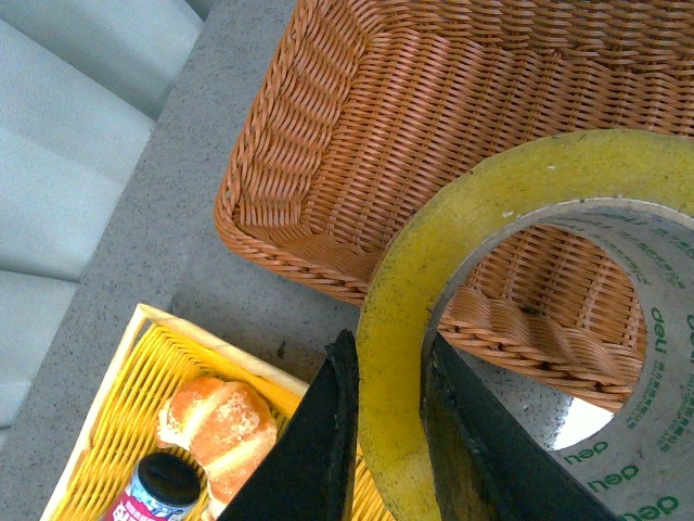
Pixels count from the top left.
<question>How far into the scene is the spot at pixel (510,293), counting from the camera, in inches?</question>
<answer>about 10.6 in</answer>
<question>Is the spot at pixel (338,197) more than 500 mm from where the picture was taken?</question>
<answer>no</answer>
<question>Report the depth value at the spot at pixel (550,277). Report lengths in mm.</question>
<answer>about 264 mm</answer>
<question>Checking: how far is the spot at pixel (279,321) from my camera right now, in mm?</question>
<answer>about 328 mm</answer>
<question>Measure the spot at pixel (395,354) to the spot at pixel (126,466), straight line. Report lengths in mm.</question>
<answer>about 302 mm</answer>
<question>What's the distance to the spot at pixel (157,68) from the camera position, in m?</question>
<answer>about 0.413 m</answer>
